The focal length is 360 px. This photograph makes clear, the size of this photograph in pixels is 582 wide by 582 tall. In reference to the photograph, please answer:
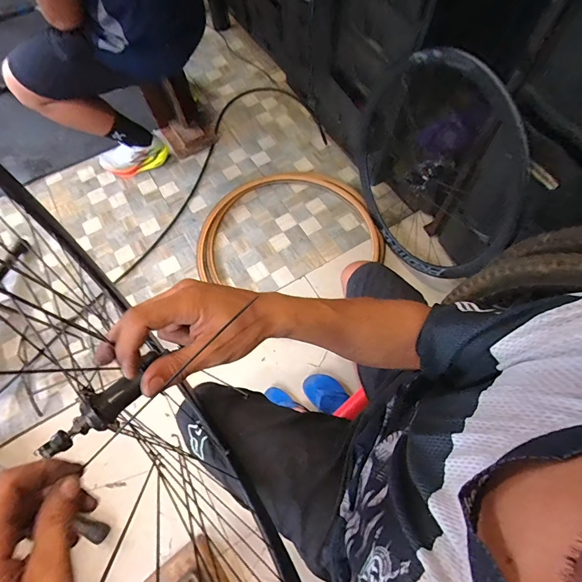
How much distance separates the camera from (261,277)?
4.187 ft

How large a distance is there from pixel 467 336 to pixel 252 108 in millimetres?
1628

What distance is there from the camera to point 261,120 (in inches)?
64.10

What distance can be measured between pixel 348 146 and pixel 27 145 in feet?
4.383

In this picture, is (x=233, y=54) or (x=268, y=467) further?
(x=233, y=54)

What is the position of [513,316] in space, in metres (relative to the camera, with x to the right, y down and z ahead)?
(0.198, 0.022, 0.324)

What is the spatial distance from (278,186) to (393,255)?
52.0 centimetres

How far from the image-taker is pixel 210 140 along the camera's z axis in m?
1.561

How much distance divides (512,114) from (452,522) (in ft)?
2.617

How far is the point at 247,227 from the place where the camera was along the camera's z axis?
4.469ft

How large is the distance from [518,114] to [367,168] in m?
0.608

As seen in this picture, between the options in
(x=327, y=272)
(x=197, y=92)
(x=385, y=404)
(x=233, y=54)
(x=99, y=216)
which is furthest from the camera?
(x=233, y=54)

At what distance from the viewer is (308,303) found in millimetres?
365

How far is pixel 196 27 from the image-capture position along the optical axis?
1.186 m

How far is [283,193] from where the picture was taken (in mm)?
1421

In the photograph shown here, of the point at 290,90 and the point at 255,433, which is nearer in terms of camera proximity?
the point at 255,433

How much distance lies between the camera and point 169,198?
4.796 ft

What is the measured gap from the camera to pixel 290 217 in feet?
4.566

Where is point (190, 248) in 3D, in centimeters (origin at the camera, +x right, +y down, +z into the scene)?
(-37.2, -15.9, 134.8)

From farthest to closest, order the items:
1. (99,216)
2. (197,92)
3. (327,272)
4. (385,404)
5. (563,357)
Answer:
1. (197,92)
2. (99,216)
3. (327,272)
4. (385,404)
5. (563,357)

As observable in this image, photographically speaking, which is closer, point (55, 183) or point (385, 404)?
point (385, 404)

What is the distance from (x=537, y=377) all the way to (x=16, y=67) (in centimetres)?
151.0

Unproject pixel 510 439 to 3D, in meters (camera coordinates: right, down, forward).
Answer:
(0.138, 0.093, 0.228)
